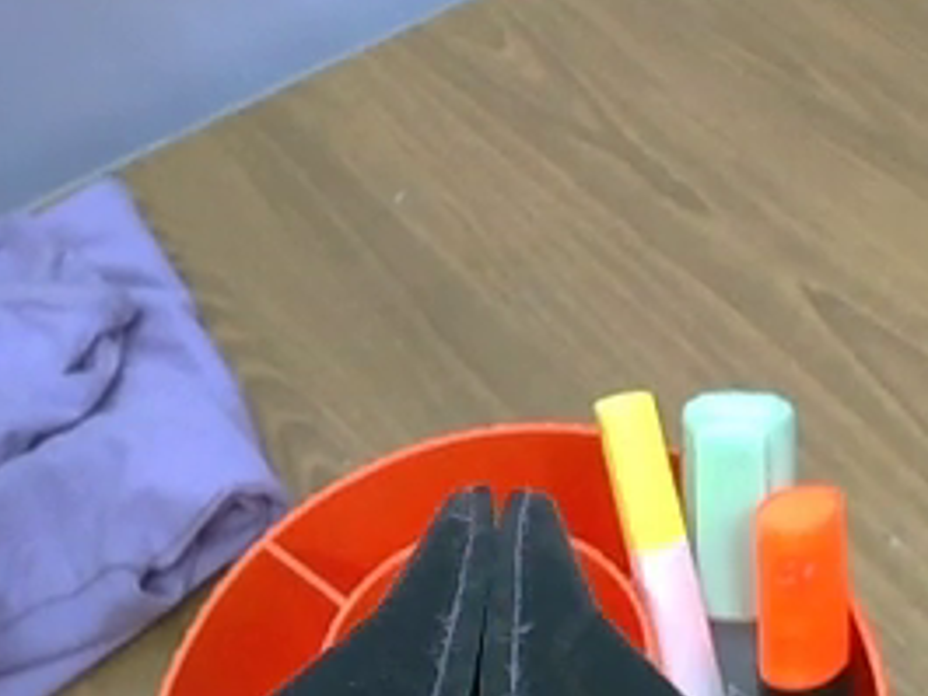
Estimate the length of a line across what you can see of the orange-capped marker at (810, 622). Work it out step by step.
Physical span ≈ 1.7 cm
Edge pixels: (757, 624), (848, 621)
Span in pixels = sqrt((848 - 757)^2 + (624 - 621)^2) = 91 px
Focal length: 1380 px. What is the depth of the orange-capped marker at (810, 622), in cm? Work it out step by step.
Distance from the camera = focal length * physical span / span in pixels = 1380 * 1.7 / 91 = 25.8 cm
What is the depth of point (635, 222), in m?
0.495
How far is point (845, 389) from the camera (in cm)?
43.2
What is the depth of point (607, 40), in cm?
57.0
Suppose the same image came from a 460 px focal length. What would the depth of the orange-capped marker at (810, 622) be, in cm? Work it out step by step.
Distance from the camera = focal length * physical span / span in pixels = 460 * 1.7 / 91 = 8.6 cm
